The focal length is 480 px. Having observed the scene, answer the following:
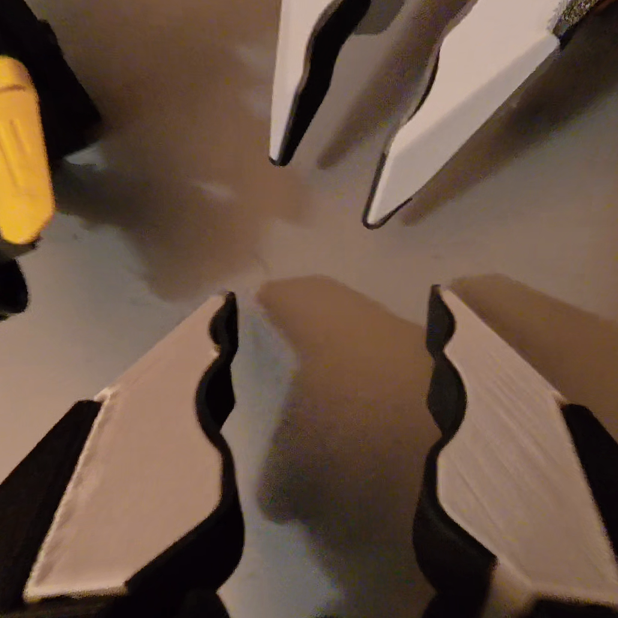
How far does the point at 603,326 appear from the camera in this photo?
0.151m

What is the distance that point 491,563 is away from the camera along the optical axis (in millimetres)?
61

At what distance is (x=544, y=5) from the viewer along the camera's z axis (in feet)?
0.368

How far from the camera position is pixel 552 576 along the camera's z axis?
5.9 centimetres

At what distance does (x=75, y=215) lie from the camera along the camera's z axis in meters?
0.188

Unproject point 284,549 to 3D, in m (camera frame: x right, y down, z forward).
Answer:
(-0.007, 0.072, 0.138)

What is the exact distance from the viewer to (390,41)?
0.200 m

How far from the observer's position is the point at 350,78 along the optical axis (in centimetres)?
19.6

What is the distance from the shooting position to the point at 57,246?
184mm

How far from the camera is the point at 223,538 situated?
0.224 feet

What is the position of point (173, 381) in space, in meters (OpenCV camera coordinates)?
(-0.027, 0.015, 0.098)

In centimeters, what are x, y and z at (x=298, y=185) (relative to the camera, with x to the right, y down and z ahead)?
(-0.3, -4.4, 18.2)
